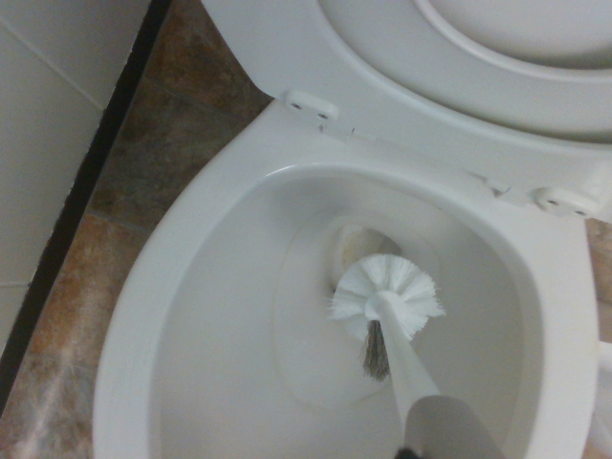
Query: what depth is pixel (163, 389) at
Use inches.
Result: 18.1
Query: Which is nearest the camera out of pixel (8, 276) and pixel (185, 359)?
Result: pixel (185, 359)
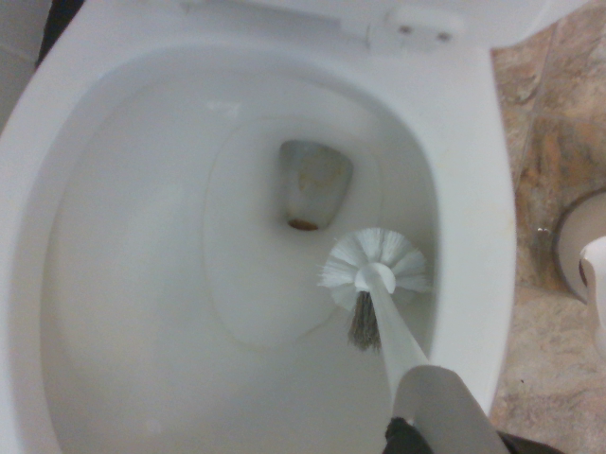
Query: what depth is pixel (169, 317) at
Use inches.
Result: 20.3
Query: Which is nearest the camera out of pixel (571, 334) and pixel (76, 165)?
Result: pixel (76, 165)
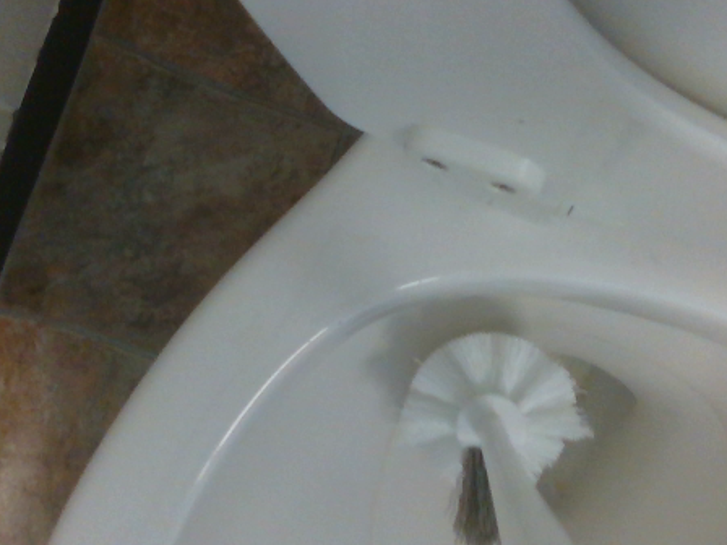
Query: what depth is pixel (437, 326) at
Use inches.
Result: 17.0
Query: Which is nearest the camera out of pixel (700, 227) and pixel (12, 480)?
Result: pixel (700, 227)
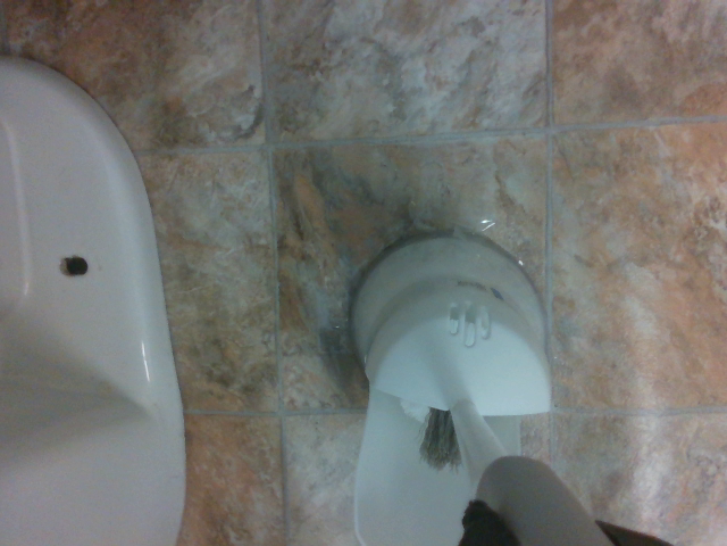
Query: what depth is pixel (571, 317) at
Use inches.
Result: 19.4
